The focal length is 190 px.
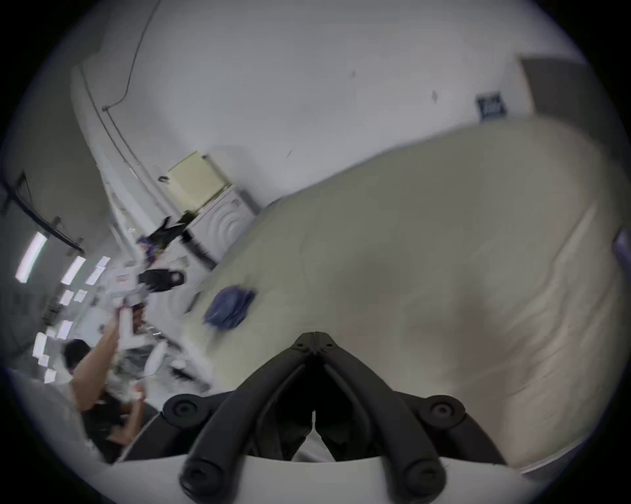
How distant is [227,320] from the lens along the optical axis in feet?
1.699

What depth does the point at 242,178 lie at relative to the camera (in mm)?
1450

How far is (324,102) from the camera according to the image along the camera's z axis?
2.769 feet

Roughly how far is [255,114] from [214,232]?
936mm

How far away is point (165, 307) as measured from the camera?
93.6cm

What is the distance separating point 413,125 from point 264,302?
3.580 feet

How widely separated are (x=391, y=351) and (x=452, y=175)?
595 millimetres

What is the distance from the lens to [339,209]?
2.387 ft

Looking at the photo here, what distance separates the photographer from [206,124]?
115.9 cm

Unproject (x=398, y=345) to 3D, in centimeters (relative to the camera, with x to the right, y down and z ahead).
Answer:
(13.1, 14.7, 25.4)

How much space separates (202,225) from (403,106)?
1532 millimetres

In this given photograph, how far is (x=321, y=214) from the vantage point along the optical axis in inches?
31.01

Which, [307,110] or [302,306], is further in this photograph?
[307,110]

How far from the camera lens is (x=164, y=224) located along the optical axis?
44.23 inches

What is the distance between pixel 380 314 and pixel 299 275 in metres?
0.283

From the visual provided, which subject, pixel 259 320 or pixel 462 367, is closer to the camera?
pixel 462 367

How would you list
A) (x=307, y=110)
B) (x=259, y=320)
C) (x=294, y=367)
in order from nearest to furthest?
(x=294, y=367)
(x=259, y=320)
(x=307, y=110)

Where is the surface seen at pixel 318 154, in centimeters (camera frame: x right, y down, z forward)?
(1.7, -63.0, 109.2)

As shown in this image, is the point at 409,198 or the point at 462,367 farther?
the point at 409,198

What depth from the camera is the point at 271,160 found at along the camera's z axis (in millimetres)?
1239

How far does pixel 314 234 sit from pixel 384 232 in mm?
278

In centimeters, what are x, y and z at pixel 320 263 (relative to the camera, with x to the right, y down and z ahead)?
(1.3, 3.2, 52.8)

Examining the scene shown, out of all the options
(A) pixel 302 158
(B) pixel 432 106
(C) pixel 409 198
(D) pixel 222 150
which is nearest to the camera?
(C) pixel 409 198
